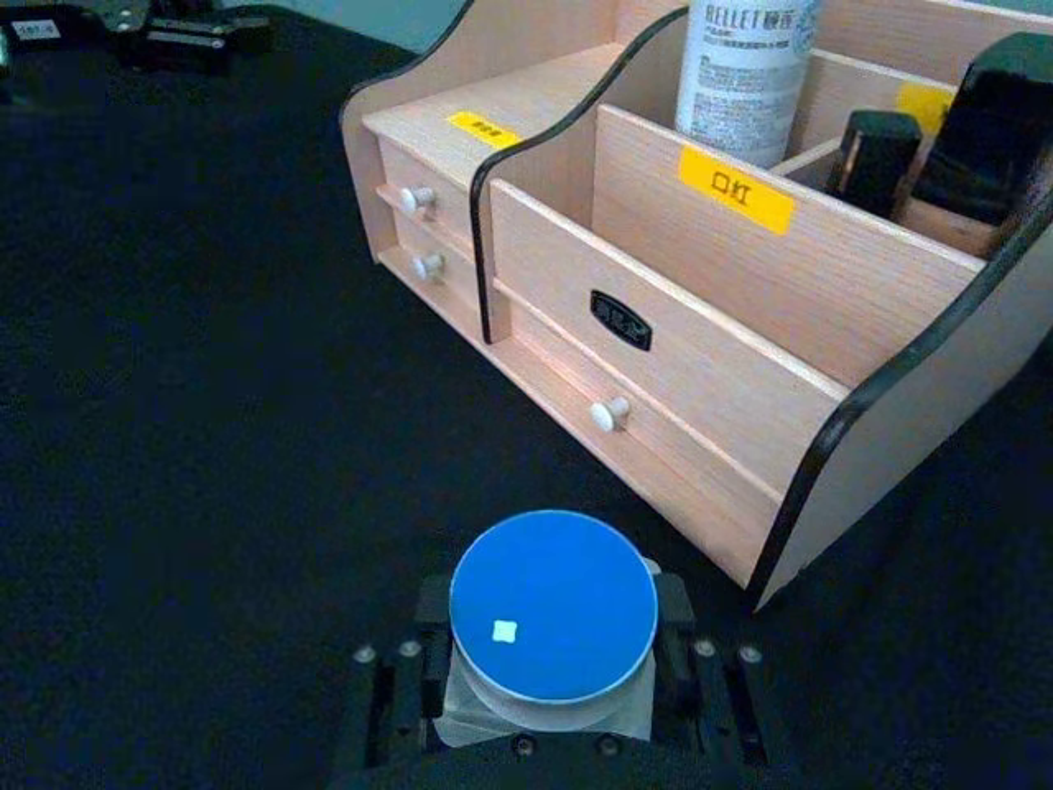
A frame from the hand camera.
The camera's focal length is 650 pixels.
Width-wise, the blue lid located at [553, 599] comes in at 1.8 inches.
The blue lid located at [553, 599] sits 5.7 inches from the camera.
A string stretched from the blue lid located at [553, 599] to the yellow label located at [736, 190] would measure 6.4 inches.
Measured from the camera, the yellow label located at [736, 190] is 9.0 inches away.
